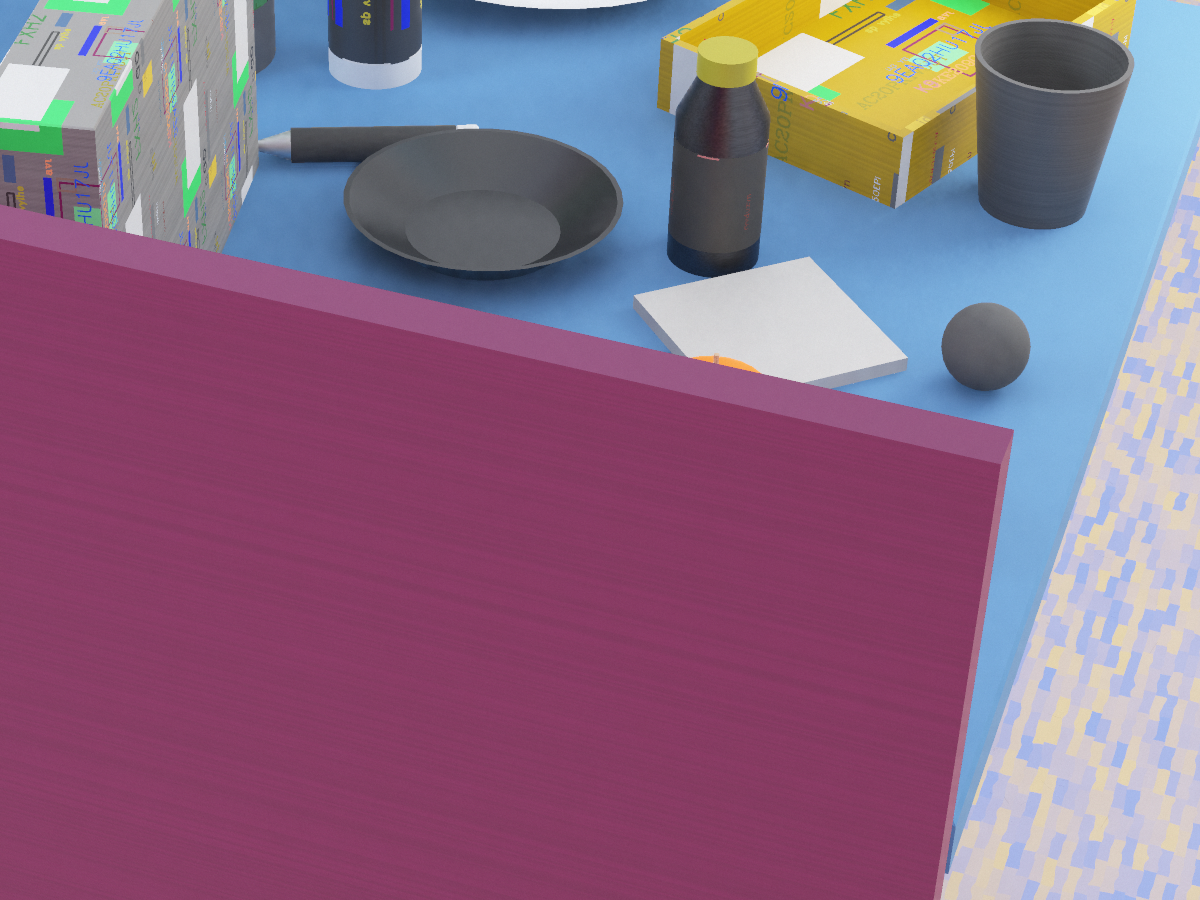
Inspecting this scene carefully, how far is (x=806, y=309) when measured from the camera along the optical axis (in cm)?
139.0

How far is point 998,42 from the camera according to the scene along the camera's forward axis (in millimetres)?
1476

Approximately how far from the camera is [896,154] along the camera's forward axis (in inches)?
57.94

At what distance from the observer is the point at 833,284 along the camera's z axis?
4.628 ft

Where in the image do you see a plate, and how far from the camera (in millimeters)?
(483,201), 1470 millimeters

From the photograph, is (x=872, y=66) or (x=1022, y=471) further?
(x=872, y=66)

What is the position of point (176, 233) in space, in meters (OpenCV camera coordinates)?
(-0.201, -0.103, 1.317)

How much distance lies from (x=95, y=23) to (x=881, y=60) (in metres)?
0.555

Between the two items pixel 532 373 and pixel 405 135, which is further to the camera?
pixel 405 135

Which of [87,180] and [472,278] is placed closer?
[87,180]

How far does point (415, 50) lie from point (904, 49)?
0.950 ft

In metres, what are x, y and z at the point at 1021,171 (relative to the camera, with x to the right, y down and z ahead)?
(0.221, -0.146, 1.455)

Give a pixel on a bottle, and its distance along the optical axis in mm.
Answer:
(719,163), 1386 mm

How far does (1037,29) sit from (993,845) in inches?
28.91

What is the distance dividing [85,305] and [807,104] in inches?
24.96

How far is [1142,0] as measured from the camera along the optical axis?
5.596 feet

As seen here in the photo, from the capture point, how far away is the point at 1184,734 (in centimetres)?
211.6

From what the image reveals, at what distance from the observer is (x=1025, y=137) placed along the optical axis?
1440mm

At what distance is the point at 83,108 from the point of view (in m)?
1.163
